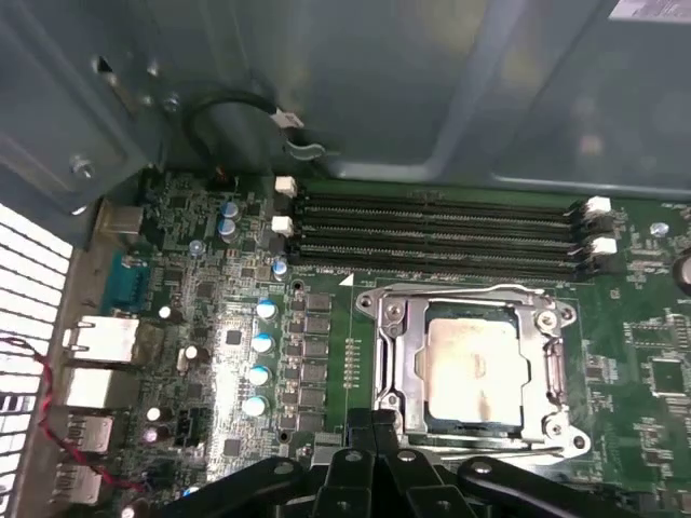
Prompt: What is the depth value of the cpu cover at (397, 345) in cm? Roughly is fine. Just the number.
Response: 19

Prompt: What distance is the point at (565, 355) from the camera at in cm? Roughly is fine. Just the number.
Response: 19

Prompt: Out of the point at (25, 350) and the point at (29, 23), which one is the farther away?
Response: point at (25, 350)

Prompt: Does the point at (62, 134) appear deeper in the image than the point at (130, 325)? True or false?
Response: False.

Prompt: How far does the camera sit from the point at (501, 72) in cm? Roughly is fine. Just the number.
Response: 15

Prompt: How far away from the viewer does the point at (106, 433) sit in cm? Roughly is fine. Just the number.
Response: 16

